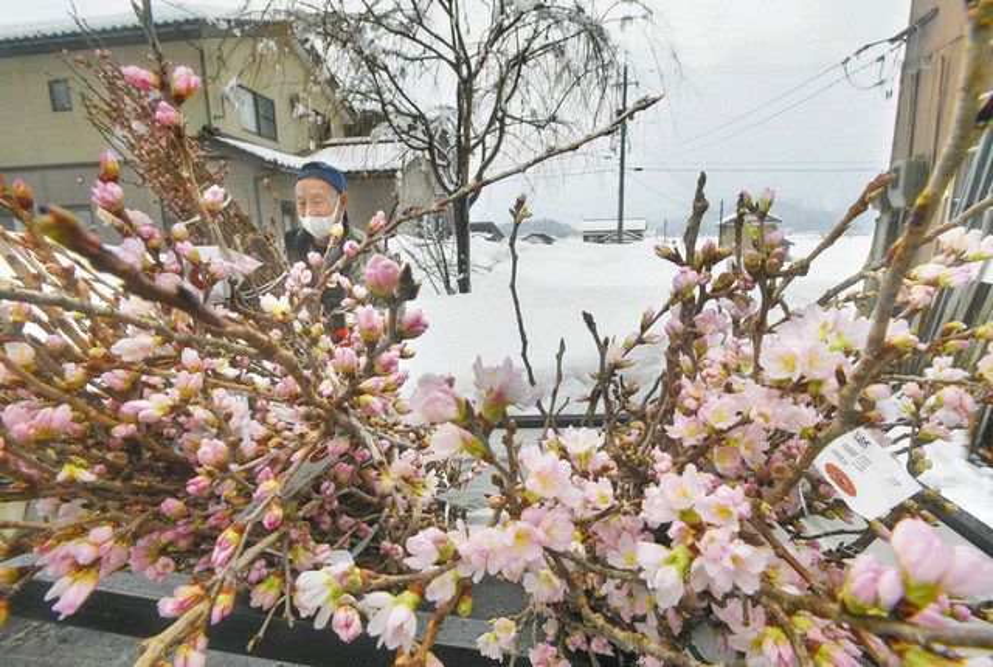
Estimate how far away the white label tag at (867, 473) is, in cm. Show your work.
Opposite edges: (835, 438), (895, 508)
Physical span ≈ 9.7 cm
Apparent span = sqrt((895 - 835)^2 + (508 - 438)^2) = 92 px
Focal length ≈ 490 px
Depth = focal length * physical span / apparent span = 490 * 9.7 / 92 = 51.7 cm
